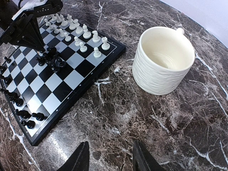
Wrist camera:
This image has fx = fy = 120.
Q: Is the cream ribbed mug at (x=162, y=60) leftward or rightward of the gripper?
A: Confirmed: right.
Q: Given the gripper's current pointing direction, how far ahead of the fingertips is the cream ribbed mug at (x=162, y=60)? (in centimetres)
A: That'd be 15.7 centimetres.
